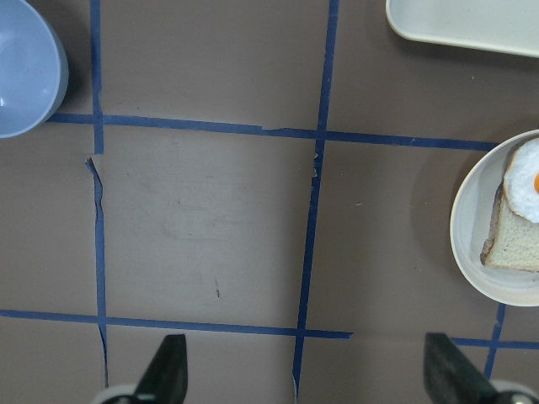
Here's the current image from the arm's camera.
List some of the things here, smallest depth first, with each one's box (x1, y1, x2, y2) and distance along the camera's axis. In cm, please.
- white plate: [387, 0, 539, 57], 39.9 cm
- blue bowl: [0, 0, 68, 138], 40.4 cm
- bread slice: [480, 184, 539, 272], 43.2 cm
- white plate: [450, 130, 539, 306], 43.7 cm

